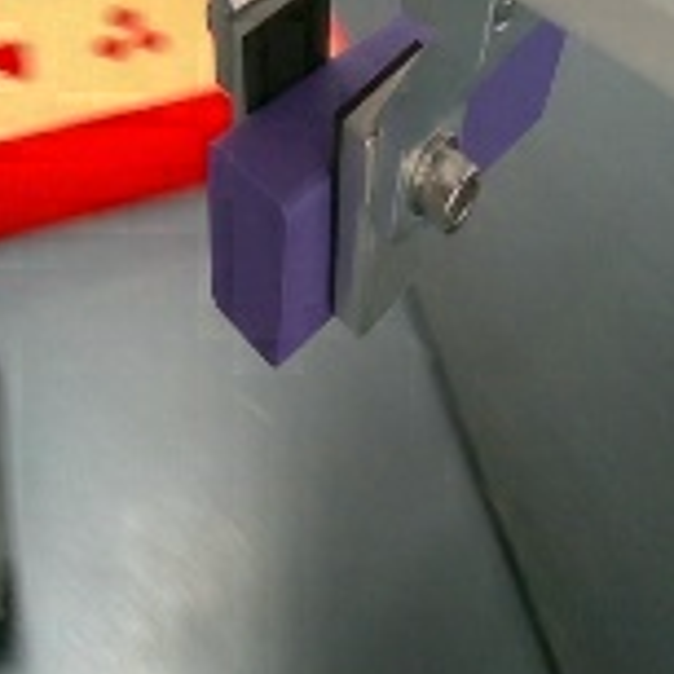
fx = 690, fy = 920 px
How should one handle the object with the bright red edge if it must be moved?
It should be held securely by its edge and moved slowly, keeping it level.

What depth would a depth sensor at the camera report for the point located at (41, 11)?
~36.9 cm

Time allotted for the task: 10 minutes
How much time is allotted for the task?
10 minutes

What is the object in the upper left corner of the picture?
A red and pale yellow object with red markings

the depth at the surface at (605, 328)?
~28.9 cm

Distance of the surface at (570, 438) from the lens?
~29.1 cm

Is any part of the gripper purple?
Yes, part of the gripper is purple.

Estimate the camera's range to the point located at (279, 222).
~12.8 cm

